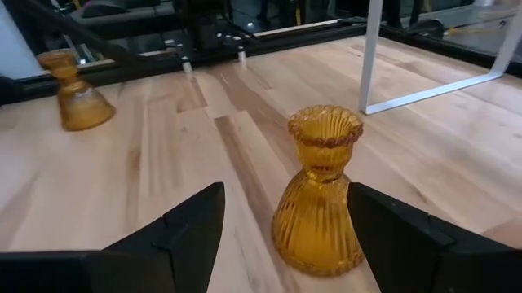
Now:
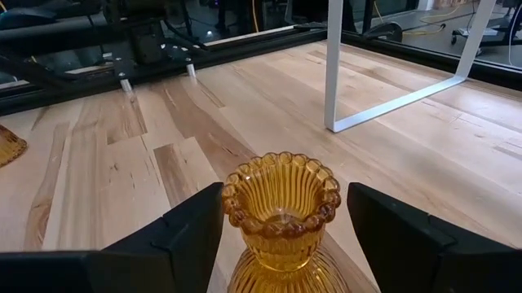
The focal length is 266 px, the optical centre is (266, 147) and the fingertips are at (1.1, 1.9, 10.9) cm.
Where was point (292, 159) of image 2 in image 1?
[333, 110]
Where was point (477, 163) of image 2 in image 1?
[493, 146]
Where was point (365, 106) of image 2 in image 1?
[398, 94]
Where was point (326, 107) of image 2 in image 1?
[361, 91]
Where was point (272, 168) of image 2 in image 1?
[320, 116]
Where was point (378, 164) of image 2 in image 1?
[402, 141]
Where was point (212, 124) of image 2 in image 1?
[261, 101]
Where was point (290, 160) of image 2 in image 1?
[332, 110]
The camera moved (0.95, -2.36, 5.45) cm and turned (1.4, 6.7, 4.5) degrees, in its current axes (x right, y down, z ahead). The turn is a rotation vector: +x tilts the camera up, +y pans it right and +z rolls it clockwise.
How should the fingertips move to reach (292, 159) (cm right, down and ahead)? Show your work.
Match in image 1: (333, 110)
Lens distortion: small
Corrected for the turn = (333, 110) rotated by (-1.4, -6.7, -4.5) degrees = (298, 114)
Parallax in y = 114 - 159 = -45 px
Pixels from centre = 114 - 147 = -33 px
Depth = (focal length * move down - pixels from centre * move ahead) / parallax = (266 * (-2.36) - (-33) * 5.45) / (-45) = (-627.76 - (-179.85)) / (-45) = -447.91 / (-45) = 10.0 cm
Right of the camera = (x - centre x) * depth / focal length = (292 - 266) * 10.0 / 266 = 1.0 cm
Down from the camera = (y - centre y) * depth / focal length = (159 - 147) * 10.0 / 266 = 0.5 cm
Offset = (right, down, depth) - fingertips = (1.0, 0.5, 10.0) - (1.1, 1.9, 10.9) = (-0.1, -1.4, -0.9) cm
Would the fingertips close on that exact spot? maybe
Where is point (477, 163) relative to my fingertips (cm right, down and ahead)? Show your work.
Match in image 1: (493, 146)
Lens distortion: small
Corrected for the turn = (493, 146) rotated by (-1.4, -6.7, -4.5) degrees = (443, 137)
Parallax in x = 443 - 477 = -34 px
Pixels from centre = 443 - 266 = 177 px
Depth = (focal length * move right - pixels from centre * move ahead) / parallax = (266 * 0.95 - 177 * 5.45) / (-34) = (252.7 - 964.65) / (-34) = -711.95 / (-34) = 20.9 cm
Right of the camera ≈ 16.8 cm
Down from the camera ≈ 1.3 cm
Offset = (right, down, depth) - fingertips = (16.8, 1.3, 20.9) - (1.1, 1.9, 10.9) = (15.7, -0.6, 10.0) cm
Would the fingertips close on that exact spot? no
